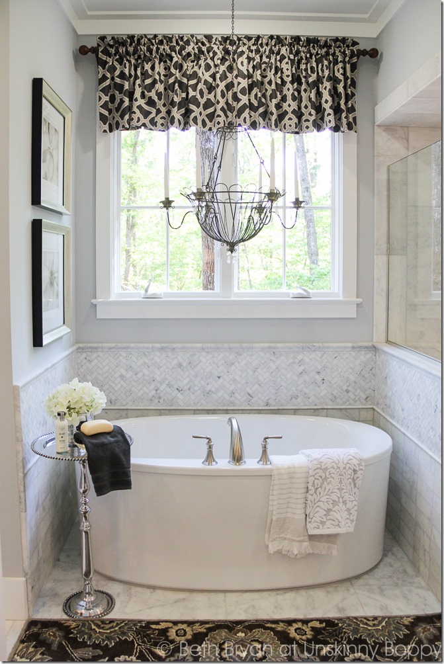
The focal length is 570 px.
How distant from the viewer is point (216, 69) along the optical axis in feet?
10.6

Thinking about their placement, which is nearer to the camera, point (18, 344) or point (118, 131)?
point (18, 344)

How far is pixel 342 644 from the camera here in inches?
86.3

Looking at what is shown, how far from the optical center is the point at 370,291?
346 cm

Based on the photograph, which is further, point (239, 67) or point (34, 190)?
point (239, 67)

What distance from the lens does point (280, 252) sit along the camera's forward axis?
3.51m

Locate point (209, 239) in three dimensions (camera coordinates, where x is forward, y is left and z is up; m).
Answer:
(3.47, 0.08, 0.56)

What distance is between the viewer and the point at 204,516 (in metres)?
2.52

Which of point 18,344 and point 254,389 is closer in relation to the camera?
point 18,344

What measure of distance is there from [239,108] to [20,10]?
129cm

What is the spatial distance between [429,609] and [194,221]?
2366 millimetres

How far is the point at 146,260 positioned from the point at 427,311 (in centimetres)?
166

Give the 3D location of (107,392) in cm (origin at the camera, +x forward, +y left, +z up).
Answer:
(342, 68, -36)

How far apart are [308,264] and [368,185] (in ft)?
1.91

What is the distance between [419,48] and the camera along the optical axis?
8.93 feet

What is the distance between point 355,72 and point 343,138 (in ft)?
1.21

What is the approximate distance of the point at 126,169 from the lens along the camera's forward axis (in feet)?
11.4

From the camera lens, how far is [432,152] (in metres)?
2.72

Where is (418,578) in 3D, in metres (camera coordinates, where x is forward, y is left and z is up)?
(2.68, -0.92, -1.15)

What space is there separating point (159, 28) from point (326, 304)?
185cm

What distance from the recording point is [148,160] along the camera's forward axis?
3.48 m
